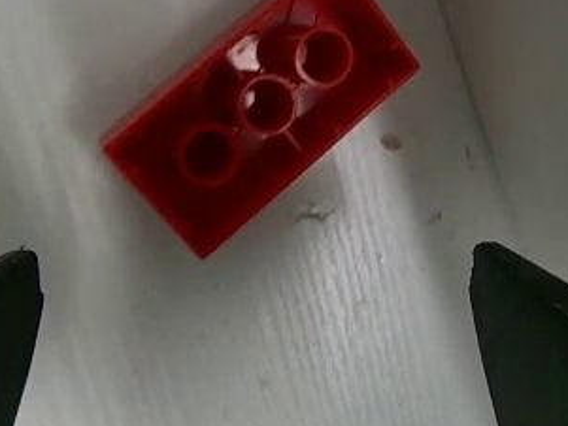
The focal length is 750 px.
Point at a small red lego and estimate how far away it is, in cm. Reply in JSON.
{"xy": [308, 63], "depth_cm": 16.1}
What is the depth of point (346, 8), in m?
0.160
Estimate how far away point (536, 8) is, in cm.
15.2
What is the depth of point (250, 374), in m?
0.188
